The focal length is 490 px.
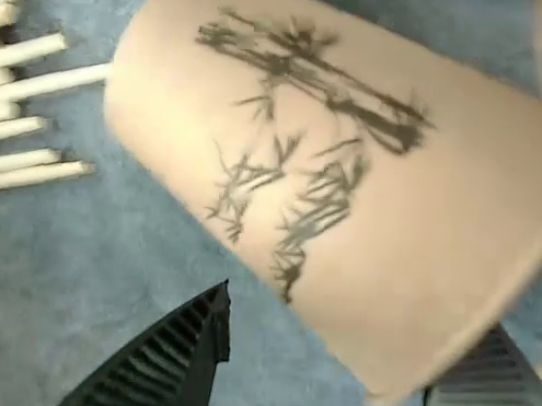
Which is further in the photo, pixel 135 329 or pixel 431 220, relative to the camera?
pixel 135 329

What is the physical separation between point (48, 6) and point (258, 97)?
110 millimetres

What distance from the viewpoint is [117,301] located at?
173 mm

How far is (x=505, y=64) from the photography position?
0.437 feet

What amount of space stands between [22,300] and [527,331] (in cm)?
17.2

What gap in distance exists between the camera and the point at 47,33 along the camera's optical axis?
165 mm

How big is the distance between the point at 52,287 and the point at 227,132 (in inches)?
4.79

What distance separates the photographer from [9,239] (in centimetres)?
18.2

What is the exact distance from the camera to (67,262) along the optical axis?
0.18 m

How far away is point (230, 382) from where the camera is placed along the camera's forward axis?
0.17 metres

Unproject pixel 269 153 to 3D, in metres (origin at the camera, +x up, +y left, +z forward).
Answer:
(0.009, 0.000, 0.089)

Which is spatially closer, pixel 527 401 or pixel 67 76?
pixel 527 401

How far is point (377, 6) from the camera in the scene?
140mm

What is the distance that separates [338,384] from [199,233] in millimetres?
66

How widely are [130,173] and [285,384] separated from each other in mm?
87

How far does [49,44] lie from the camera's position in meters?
0.16

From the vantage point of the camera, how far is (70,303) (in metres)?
0.18

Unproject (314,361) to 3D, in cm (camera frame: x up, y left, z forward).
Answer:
(-5.1, -1.4, 15.7)

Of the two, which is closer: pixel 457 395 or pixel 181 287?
pixel 457 395

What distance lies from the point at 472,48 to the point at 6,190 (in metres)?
0.16

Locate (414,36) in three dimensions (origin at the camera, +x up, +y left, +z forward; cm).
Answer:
(4.5, -3.9, 13.8)
